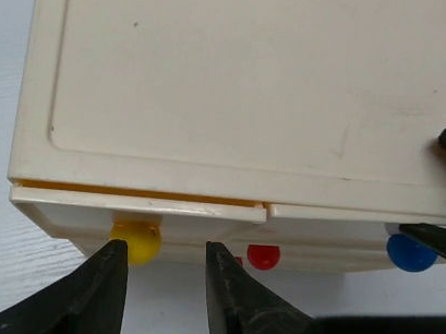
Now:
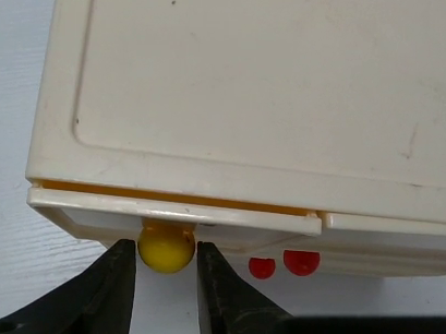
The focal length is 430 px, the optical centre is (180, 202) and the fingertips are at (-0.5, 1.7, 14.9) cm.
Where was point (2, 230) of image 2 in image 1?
out of view
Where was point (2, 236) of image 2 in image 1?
out of view
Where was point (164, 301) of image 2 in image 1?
[136, 301]
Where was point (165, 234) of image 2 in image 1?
[133, 229]
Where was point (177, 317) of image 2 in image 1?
[150, 316]
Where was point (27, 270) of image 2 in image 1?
[4, 276]
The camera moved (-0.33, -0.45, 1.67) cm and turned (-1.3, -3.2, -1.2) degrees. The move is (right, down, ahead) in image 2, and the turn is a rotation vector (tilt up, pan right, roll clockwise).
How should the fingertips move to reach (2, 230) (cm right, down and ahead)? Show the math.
Same point in image 1: out of view, so can't triangulate
Depth by eye ≈ 33.6 cm
Right of the camera = (x - centre x) · depth / focal length = (2 - 180) · 33.6 / 430 = -13.9 cm
Down from the camera = (y - centre y) · depth / focal length = (230 - 202) · 33.6 / 430 = 2.2 cm
Offset = (right, down, depth) - fingertips = (-13.9, 2.2, 33.6) - (-0.5, 1.7, 14.9) = (-13.4, 0.5, 18.7) cm
Between the fingers? no
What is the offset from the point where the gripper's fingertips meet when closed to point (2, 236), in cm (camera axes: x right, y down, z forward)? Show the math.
Same point in image 1: out of view, so can't triangulate
Depth by eye ≈ 33.5 cm
Right of the camera = (x - centre x) · depth / focal length = (2 - 180) · 33.5 / 430 = -13.9 cm
Down from the camera = (y - centre y) · depth / focal length = (236 - 202) · 33.5 / 430 = 2.6 cm
Offset = (right, down, depth) - fingertips = (-13.9, 2.6, 33.5) - (-0.5, 1.7, 14.9) = (-13.4, 0.9, 18.6) cm
Between the fingers? no
